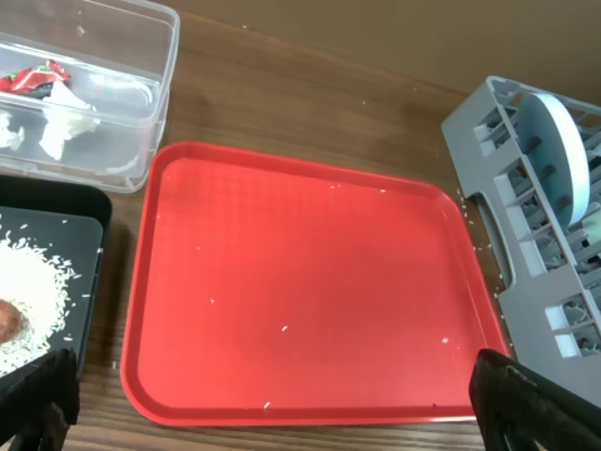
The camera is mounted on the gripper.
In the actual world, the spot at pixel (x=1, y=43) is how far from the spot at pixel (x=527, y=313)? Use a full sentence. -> In the real scene, the spot at pixel (x=1, y=43) and the spot at pixel (x=527, y=313) are separated by 70.2cm, point to point.
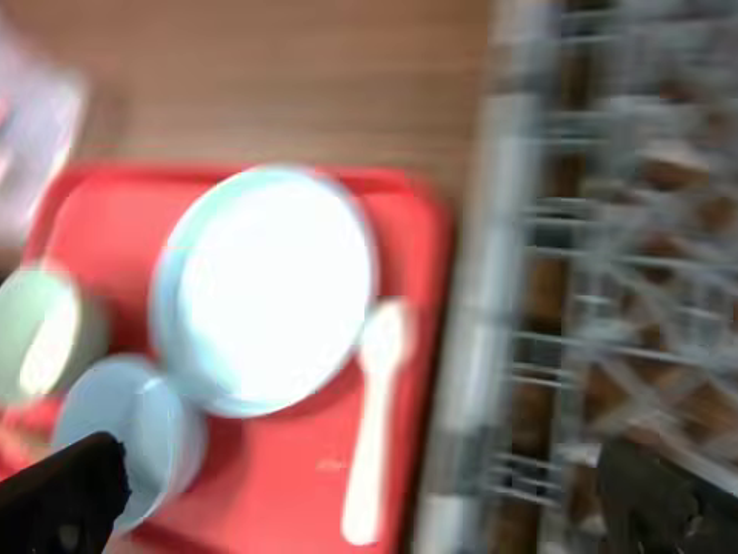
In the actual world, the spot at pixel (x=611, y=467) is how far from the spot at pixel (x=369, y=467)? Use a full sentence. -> In the real scene, the spot at pixel (x=611, y=467) and the spot at pixel (x=369, y=467) are separated by 24.8cm, point to point.
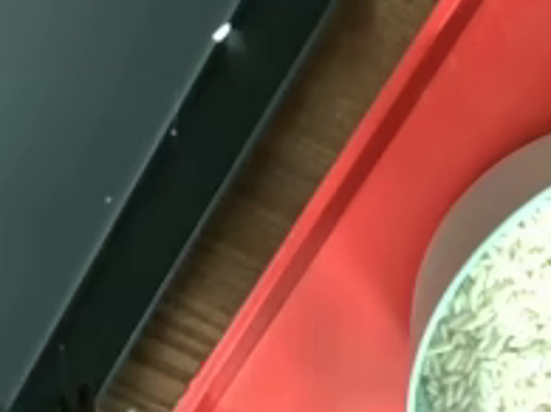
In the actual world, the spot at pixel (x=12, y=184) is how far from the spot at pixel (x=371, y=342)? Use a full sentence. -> In the real scene, the spot at pixel (x=12, y=184) and the spot at pixel (x=371, y=342) are separated by 10.1cm, point to point.
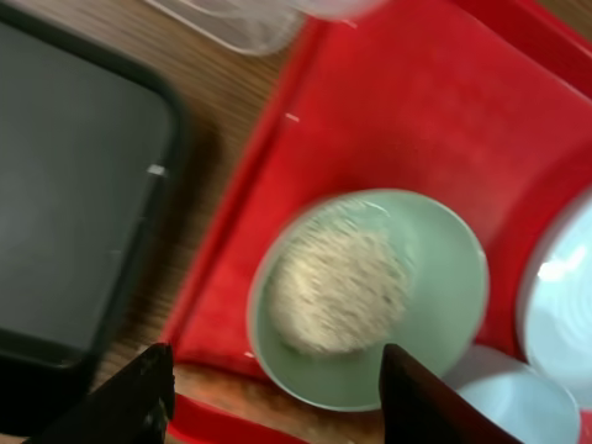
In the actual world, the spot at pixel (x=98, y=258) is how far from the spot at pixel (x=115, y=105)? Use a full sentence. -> In the real scene, the spot at pixel (x=98, y=258) and the spot at pixel (x=115, y=105) are separated by 8.0cm, point to point.
